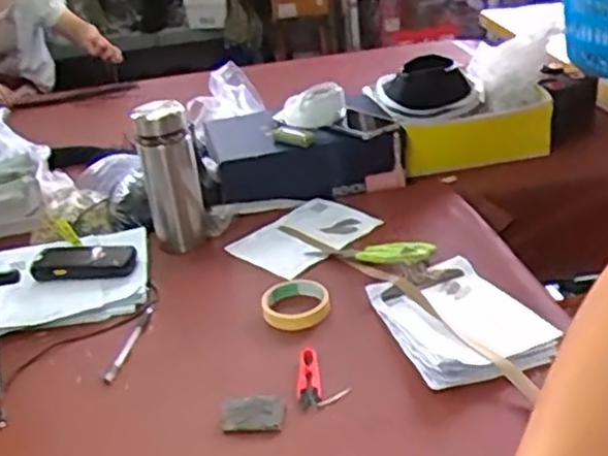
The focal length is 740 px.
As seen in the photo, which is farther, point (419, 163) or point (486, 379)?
point (419, 163)

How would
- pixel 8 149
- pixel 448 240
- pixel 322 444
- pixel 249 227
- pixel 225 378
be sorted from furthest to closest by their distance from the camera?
pixel 8 149 > pixel 249 227 > pixel 448 240 > pixel 225 378 > pixel 322 444

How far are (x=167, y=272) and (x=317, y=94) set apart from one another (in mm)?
376

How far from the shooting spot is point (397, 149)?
1.176 meters

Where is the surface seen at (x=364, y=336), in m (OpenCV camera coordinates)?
(0.074, 0.133, 0.905)

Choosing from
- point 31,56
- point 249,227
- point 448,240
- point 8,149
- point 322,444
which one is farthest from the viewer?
point 31,56

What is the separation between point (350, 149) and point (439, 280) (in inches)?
12.26

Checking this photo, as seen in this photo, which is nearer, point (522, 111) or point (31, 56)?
point (522, 111)

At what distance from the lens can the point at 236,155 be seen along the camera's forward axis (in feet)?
3.849

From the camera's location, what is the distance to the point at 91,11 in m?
2.648

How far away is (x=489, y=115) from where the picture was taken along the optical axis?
124.5cm

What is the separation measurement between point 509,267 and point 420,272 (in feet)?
0.430

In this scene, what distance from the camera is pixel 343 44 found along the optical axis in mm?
2542

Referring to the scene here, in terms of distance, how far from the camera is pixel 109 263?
3.552 feet

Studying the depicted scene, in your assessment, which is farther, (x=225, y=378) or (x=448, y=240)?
(x=448, y=240)

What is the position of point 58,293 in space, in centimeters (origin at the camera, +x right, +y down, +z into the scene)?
(-34.5, 9.2, 104.3)

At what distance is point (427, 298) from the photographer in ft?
3.091

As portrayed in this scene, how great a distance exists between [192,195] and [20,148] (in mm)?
372

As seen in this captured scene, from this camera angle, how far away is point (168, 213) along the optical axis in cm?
110.3

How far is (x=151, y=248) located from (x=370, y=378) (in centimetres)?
44.8

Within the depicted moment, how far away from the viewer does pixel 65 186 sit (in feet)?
4.119

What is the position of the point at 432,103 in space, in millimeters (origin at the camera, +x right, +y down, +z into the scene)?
(207, -201, 1201)

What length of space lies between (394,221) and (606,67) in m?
0.619
